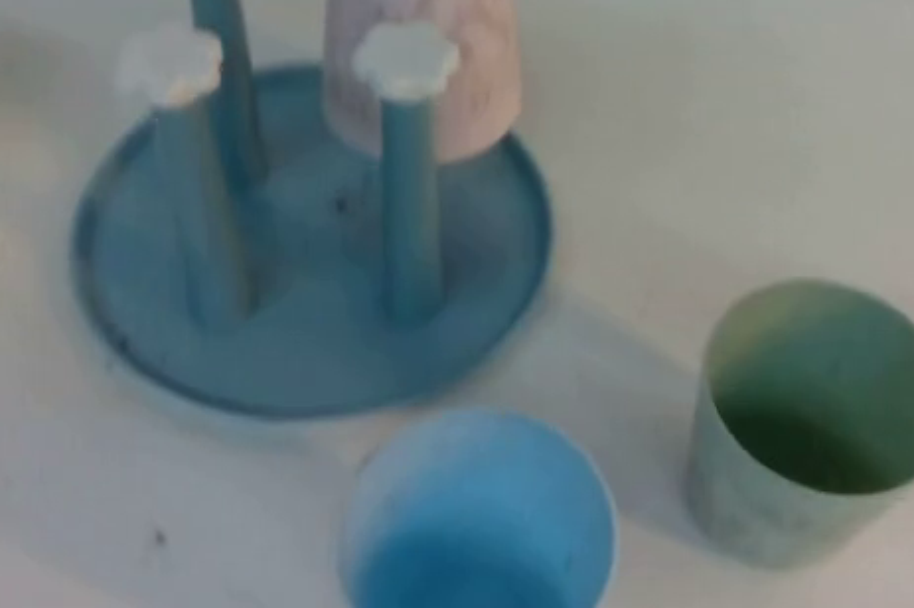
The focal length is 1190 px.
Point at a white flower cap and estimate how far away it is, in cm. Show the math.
Position in the image: (403, 60)
Edge pixels: (352, 62), (458, 62)
Apparent span = 458 − 352 = 106 px
Physical span ≈ 3.2 cm
Distance from the camera = focal length × physical span ÷ apparent span = 1190 × 3.2 ÷ 106 = 35.9 cm
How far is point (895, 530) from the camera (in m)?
0.44
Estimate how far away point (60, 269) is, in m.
0.47
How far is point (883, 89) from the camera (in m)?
0.59
